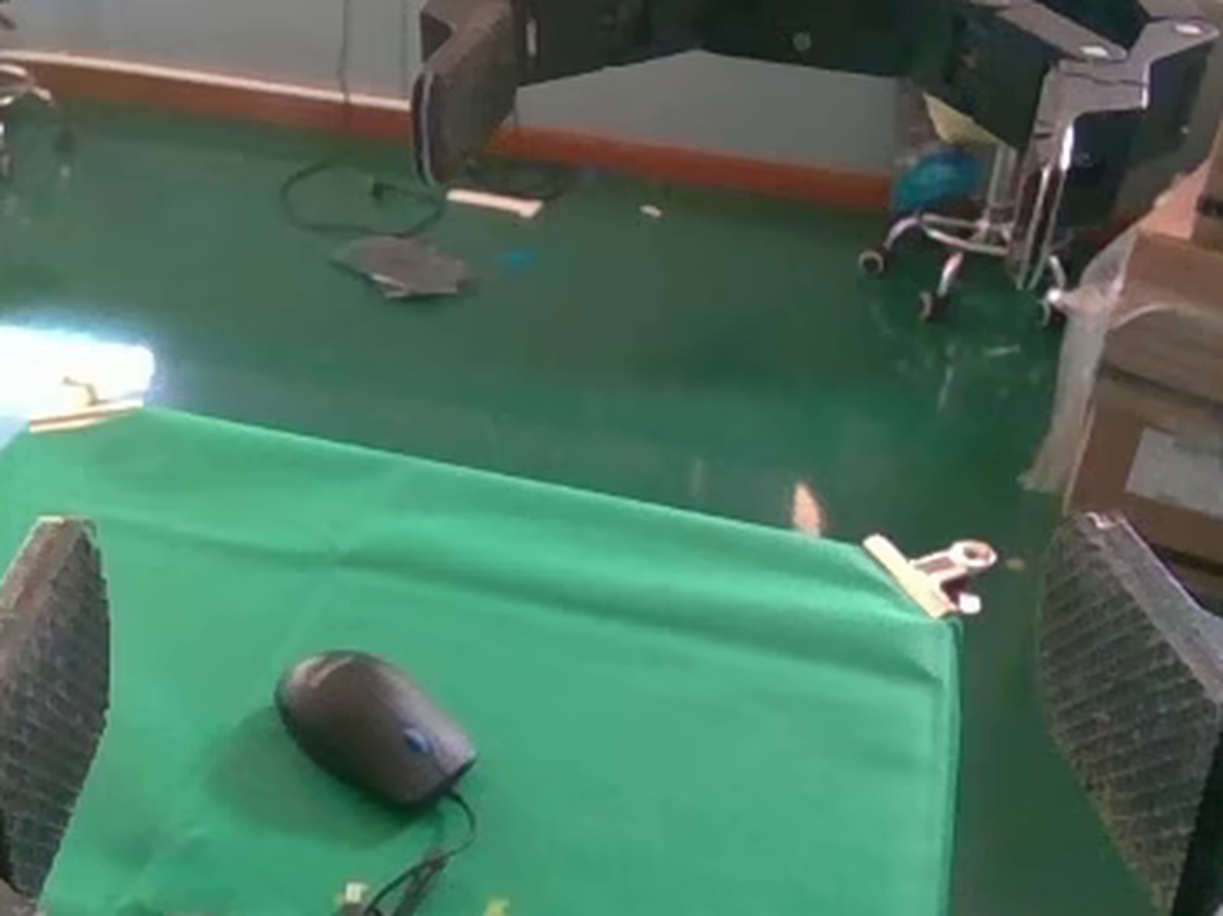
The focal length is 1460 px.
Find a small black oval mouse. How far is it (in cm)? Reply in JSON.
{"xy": [374, 724], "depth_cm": 69.1}
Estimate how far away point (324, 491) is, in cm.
91.9
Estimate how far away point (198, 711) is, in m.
0.743
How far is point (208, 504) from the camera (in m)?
0.901
